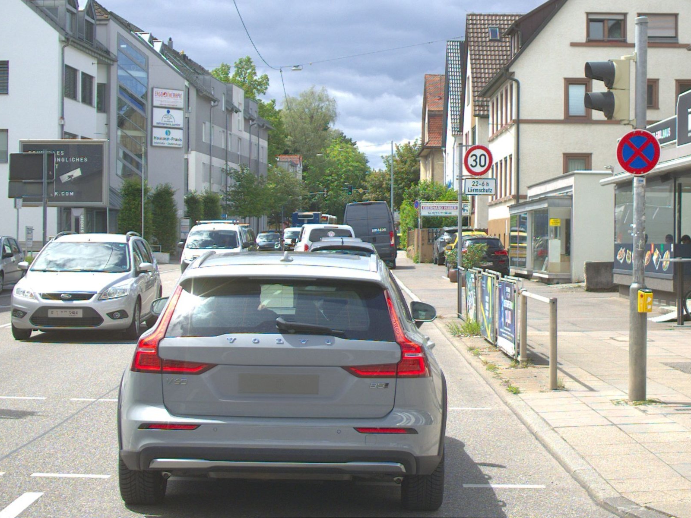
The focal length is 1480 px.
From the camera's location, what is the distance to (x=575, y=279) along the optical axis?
136 ft

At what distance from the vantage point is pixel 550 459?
1074 centimetres

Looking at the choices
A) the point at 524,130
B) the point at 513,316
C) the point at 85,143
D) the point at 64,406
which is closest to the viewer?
the point at 64,406

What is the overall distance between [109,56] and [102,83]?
1.45 meters

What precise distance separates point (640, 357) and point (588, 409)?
5.54 metres

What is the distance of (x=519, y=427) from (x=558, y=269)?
29377mm

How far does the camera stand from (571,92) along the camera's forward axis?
5640cm

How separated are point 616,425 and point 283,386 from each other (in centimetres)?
525

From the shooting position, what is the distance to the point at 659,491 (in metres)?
9.16

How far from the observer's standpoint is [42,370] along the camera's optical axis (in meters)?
16.3

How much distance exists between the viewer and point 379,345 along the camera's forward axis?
299 inches

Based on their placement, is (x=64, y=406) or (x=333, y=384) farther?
(x=64, y=406)

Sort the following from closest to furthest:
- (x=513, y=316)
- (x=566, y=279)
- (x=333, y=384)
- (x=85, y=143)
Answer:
1. (x=333, y=384)
2. (x=513, y=316)
3. (x=566, y=279)
4. (x=85, y=143)

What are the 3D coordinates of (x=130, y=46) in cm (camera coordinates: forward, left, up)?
(7958, 1154, 1134)

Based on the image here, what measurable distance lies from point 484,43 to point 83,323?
56764mm

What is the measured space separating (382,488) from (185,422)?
132 cm

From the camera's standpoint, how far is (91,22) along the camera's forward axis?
73476 millimetres

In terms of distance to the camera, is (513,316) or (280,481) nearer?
(280,481)

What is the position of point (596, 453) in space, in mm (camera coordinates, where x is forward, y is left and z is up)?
(10804, -1833, -1417)

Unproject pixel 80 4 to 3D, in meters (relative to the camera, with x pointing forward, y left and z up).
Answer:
(71.50, 12.77, 12.21)

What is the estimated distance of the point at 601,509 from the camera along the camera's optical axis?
8.83 m

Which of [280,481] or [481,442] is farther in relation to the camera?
[481,442]

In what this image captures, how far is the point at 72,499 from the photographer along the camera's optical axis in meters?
8.81
